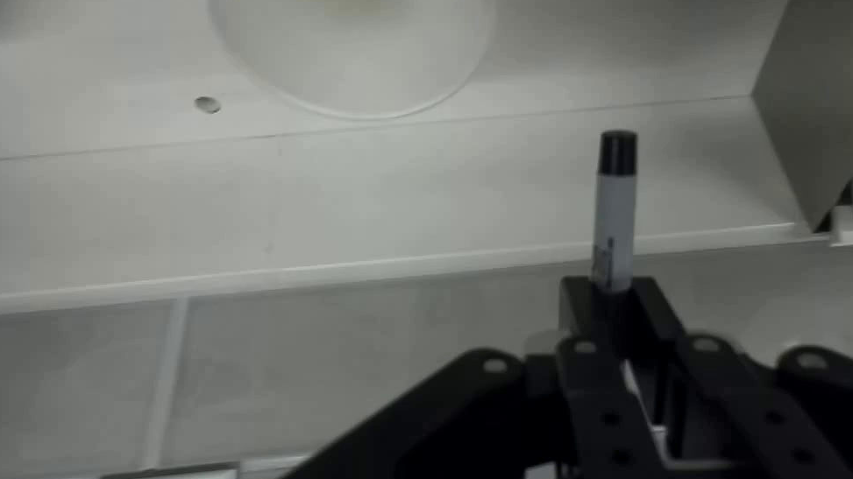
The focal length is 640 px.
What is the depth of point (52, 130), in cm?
40.5
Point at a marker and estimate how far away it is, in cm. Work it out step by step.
Pixel: (615, 200)
Endpoints: (610, 293), (619, 130)
Size in pixels = sqrt((619 - 610)^2 + (293 - 130)^2) = 163 px
Physical size: about 3.9 cm
Depth = focal length * physical size / size in pixels = 640 * 3.9 / 163 = 15.3 cm
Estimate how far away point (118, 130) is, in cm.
41.1
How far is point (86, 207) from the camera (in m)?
0.402
